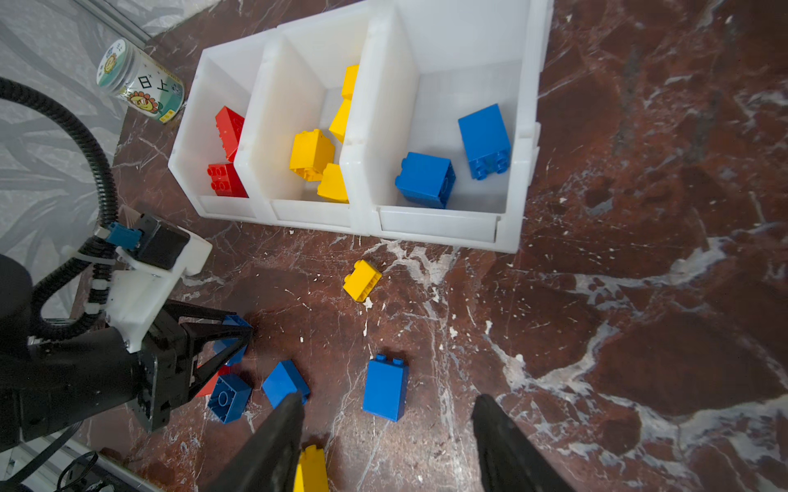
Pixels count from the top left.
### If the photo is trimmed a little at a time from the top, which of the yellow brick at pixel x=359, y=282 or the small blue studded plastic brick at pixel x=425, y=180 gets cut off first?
the small blue studded plastic brick

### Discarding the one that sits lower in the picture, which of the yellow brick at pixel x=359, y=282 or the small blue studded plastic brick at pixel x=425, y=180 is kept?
the small blue studded plastic brick

